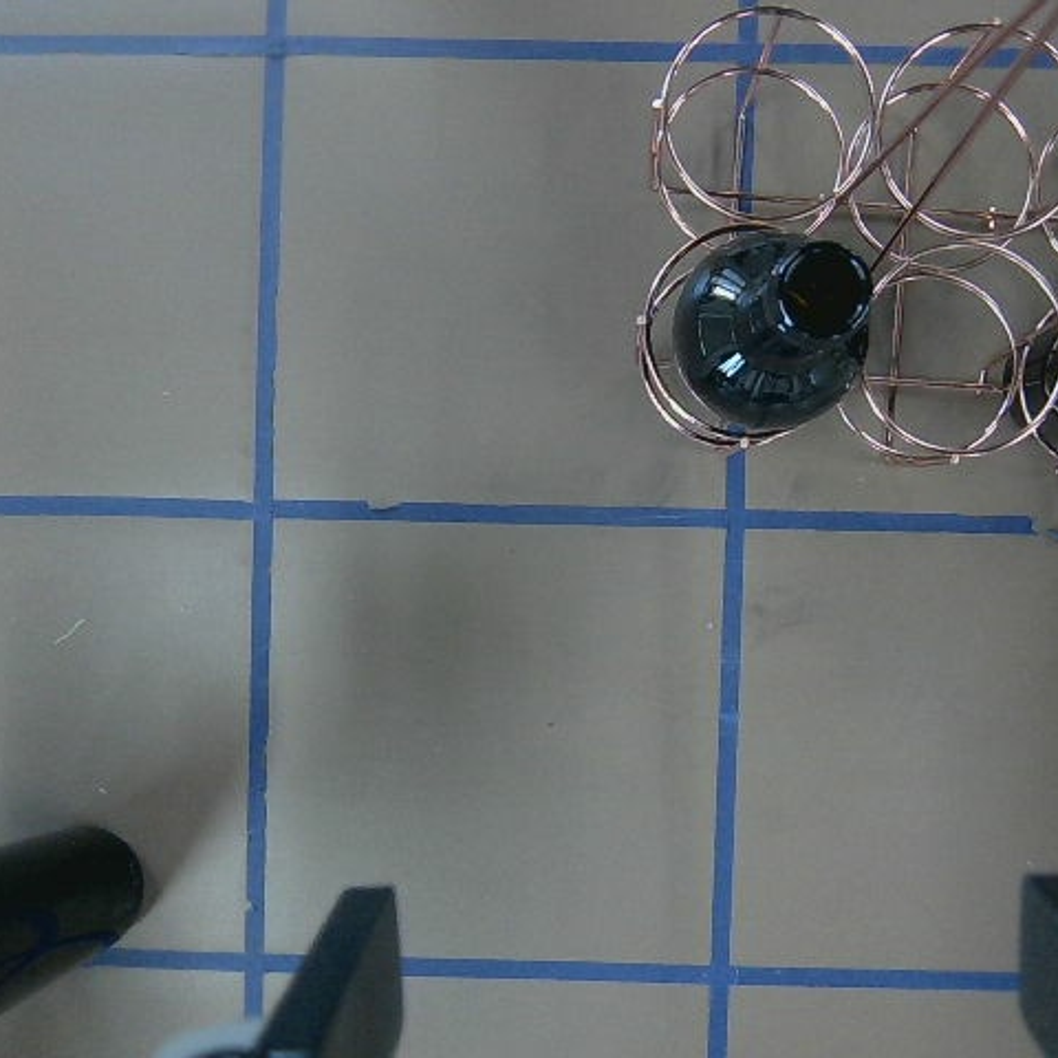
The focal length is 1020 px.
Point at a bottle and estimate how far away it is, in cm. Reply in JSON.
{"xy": [776, 307], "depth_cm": 27.3}
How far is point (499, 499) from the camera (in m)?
0.529
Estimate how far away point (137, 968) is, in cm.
53.7
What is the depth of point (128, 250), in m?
0.527
